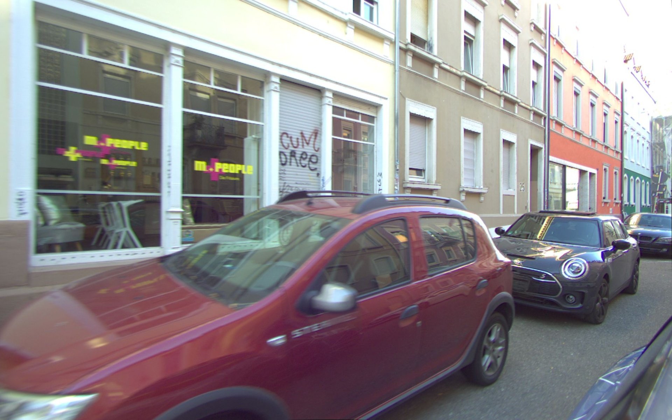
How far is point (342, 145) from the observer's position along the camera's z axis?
9332mm

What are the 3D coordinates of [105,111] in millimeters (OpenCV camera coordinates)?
(-5573, -2236, 8555)

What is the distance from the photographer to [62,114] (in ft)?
26.4

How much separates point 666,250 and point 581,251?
10.1 meters

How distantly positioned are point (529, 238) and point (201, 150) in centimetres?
1237

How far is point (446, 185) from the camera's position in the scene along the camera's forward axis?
31.4 feet

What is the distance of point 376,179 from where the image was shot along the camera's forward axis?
8148mm

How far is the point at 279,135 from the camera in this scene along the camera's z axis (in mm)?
6212

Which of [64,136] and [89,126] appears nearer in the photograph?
[89,126]

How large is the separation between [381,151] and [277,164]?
2839 millimetres

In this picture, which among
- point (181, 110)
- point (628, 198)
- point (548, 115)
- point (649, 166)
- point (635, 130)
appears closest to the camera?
point (181, 110)

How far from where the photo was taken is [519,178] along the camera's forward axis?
12568mm

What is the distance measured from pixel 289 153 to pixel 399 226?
433cm

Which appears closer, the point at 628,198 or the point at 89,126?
the point at 89,126

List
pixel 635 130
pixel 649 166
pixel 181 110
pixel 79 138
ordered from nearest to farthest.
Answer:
pixel 181 110 → pixel 79 138 → pixel 635 130 → pixel 649 166

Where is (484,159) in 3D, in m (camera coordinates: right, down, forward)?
(4.79, -1.40, 10.88)

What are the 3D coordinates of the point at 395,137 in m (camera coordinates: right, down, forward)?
(1.50, -1.55, 8.15)

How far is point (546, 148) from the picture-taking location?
1423 centimetres

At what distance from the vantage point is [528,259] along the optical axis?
4886 mm

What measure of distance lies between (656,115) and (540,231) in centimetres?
3657

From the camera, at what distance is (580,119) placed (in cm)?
1764

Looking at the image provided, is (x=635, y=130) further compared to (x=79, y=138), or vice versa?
(x=635, y=130)

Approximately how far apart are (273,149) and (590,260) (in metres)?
5.02
